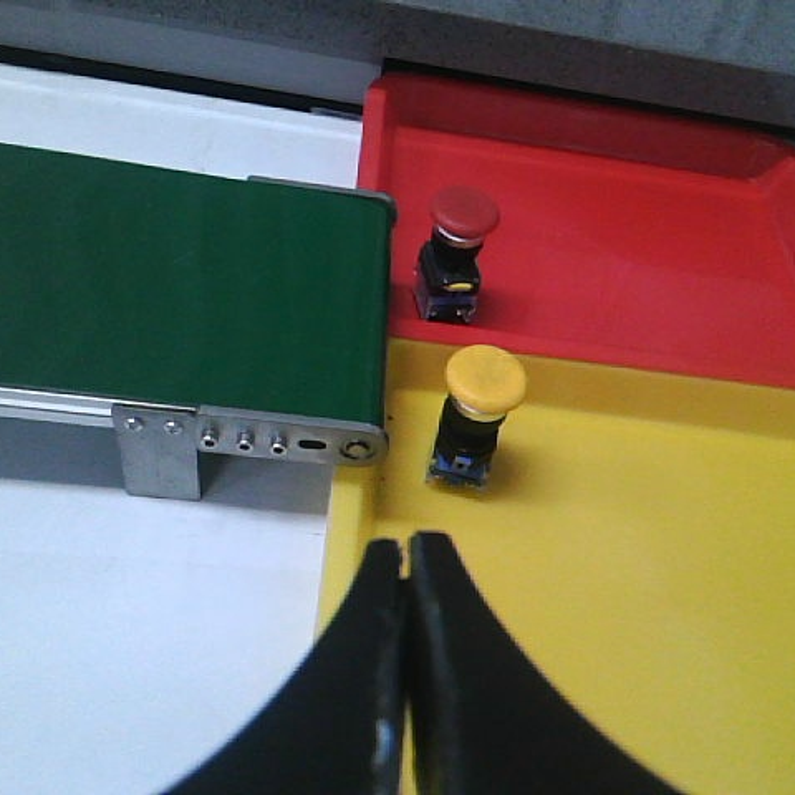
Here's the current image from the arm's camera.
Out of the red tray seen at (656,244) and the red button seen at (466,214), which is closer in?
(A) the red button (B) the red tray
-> A
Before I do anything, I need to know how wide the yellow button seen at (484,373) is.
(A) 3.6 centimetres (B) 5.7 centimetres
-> A
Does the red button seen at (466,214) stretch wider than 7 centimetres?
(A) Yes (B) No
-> B
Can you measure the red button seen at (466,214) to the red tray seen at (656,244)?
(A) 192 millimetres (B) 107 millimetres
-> A
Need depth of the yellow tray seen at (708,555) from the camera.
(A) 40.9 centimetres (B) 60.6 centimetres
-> A
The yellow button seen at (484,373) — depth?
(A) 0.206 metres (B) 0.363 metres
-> B
